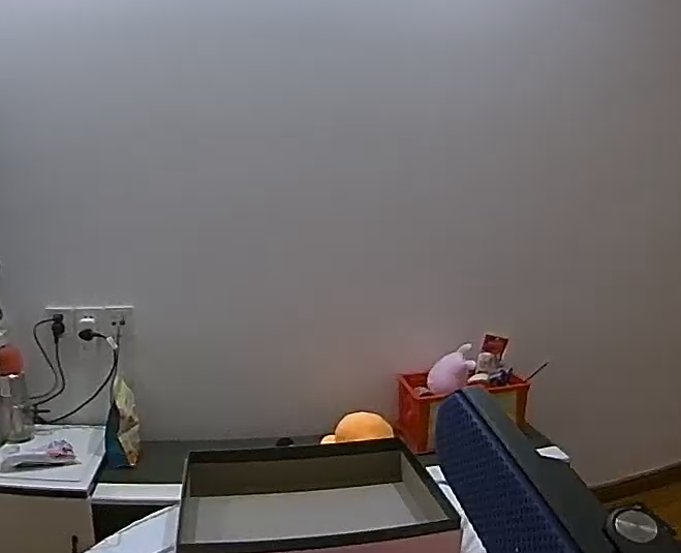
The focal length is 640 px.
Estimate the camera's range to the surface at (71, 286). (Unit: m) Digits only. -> 1.60
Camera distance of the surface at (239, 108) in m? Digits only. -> 1.63
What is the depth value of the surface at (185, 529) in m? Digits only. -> 0.61
